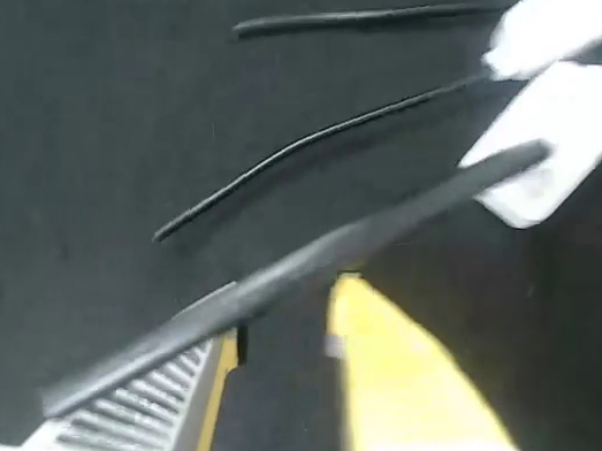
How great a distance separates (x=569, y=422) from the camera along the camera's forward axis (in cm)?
17.1

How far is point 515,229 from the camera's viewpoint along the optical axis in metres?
0.18

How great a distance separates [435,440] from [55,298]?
0.511 ft

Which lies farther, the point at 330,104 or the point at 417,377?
the point at 330,104

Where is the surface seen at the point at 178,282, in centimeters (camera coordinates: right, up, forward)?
(-4.4, -2.1, 18.6)

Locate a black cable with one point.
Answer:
(294,276)

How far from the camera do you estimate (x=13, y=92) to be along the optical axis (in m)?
0.20

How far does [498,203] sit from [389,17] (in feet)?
0.25

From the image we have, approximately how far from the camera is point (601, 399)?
171 mm

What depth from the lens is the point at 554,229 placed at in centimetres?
17.8

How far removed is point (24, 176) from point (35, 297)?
1.84 inches

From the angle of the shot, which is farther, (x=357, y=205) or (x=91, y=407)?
(x=357, y=205)

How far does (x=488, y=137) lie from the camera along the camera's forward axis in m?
0.17

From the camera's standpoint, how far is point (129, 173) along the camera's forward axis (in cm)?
19.4

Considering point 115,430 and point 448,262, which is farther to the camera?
point 448,262

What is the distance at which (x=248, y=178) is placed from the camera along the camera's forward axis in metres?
0.19

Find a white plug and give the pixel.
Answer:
(554, 144)

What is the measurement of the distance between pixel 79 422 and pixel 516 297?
5.58 inches

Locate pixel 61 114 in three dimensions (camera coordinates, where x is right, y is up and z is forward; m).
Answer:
(-0.093, 0.043, 0.199)
